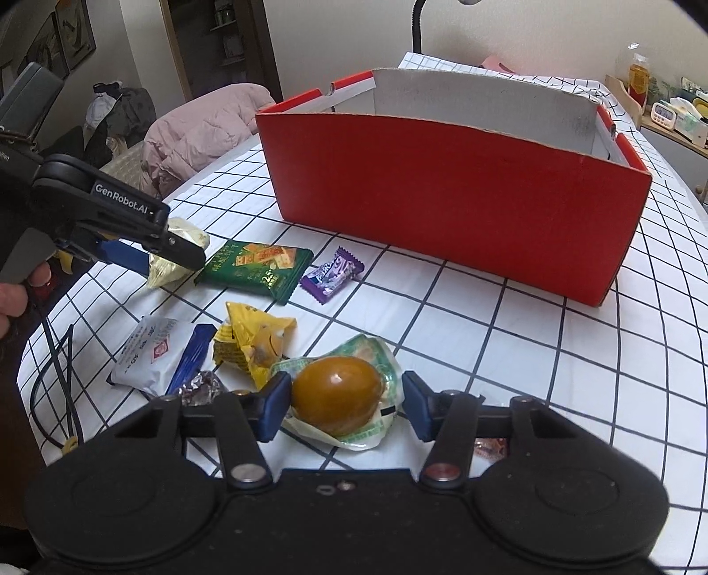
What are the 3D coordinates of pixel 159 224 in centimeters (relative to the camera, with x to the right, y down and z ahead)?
(-10.3, -4.2, 15.6)

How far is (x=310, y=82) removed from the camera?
111.8cm

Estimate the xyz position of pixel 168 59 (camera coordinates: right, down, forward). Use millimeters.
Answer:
(-1151, -1548, 1452)

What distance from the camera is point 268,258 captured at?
0.811 ft

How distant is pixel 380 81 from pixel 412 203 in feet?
0.79

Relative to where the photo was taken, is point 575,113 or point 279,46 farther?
point 279,46

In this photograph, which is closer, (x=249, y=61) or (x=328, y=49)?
(x=328, y=49)

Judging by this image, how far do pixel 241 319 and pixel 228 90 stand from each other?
1.16 meters

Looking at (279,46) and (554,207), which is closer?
(554,207)

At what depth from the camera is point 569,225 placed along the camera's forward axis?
0.16 m

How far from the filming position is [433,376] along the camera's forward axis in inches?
6.94

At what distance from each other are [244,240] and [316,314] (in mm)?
121

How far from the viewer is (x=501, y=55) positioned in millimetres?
772

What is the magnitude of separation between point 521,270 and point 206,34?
3.77m

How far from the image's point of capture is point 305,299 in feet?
0.75

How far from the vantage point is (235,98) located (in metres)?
0.96

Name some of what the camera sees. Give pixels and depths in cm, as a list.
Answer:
- yellow wrapper [255, 341]: 16.3 cm
- red cardboard box [447, 195]: 19.4 cm
- white sachet [148, 354]: 18.8 cm
- foil candy [202, 387]: 15.3 cm
- packaged brown egg [337, 396]: 12.5 cm
- blue stick pack [190, 361]: 19.0 cm

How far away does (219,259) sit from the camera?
0.835 ft
